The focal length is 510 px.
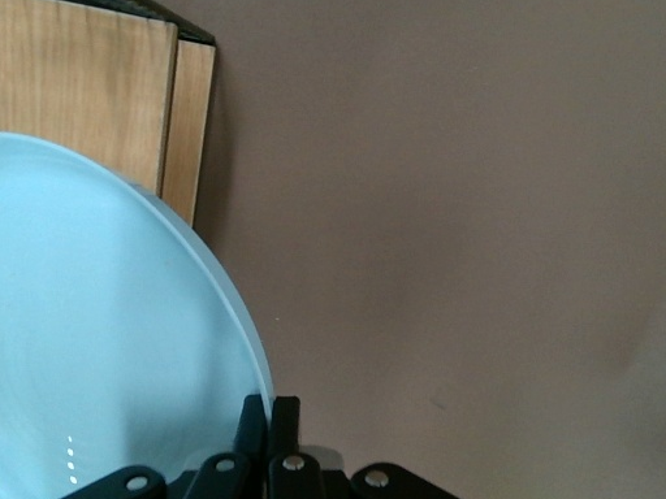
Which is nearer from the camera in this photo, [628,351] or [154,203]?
[154,203]

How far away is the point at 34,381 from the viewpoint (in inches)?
7.51

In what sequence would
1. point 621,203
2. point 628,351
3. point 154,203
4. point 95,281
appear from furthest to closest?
point 628,351 > point 621,203 > point 95,281 > point 154,203

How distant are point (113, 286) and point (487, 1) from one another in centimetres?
33.1

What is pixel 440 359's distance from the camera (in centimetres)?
46.0

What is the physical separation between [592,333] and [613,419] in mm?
101

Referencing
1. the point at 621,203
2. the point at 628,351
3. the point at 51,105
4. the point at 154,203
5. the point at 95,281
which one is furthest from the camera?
the point at 628,351

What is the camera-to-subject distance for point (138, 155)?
21.9cm

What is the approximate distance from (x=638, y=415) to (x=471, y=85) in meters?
0.360

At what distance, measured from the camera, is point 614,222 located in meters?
0.432

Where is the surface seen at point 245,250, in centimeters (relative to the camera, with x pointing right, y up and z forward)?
(-7.2, 0.0, 40.7)

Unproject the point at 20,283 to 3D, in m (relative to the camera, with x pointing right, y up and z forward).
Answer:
(-0.116, -0.013, 0.179)

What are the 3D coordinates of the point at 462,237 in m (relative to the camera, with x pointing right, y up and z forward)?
(0.107, 0.010, 0.424)

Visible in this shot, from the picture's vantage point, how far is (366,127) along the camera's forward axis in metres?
0.385

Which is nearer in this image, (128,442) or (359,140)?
(128,442)

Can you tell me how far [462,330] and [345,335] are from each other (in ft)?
0.341

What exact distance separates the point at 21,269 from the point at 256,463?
0.117 m

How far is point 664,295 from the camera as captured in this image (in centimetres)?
46.1

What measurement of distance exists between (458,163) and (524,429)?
270 millimetres

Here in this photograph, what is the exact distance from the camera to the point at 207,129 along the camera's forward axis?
14.50 inches

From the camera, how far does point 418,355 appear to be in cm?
45.6

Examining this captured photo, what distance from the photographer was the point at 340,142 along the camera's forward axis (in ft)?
1.270

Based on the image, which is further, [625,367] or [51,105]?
[625,367]
